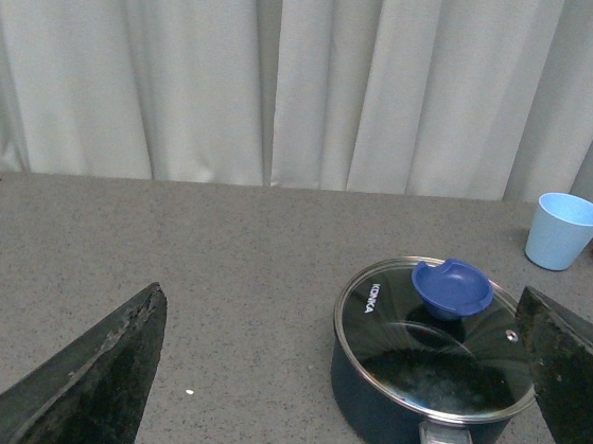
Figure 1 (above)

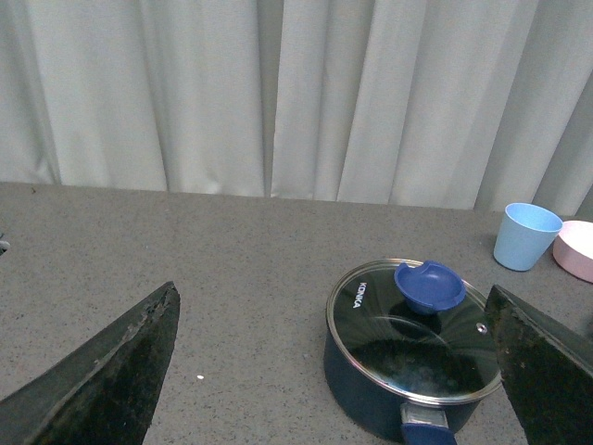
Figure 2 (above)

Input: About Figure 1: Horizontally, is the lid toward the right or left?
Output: right
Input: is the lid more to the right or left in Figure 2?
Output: right
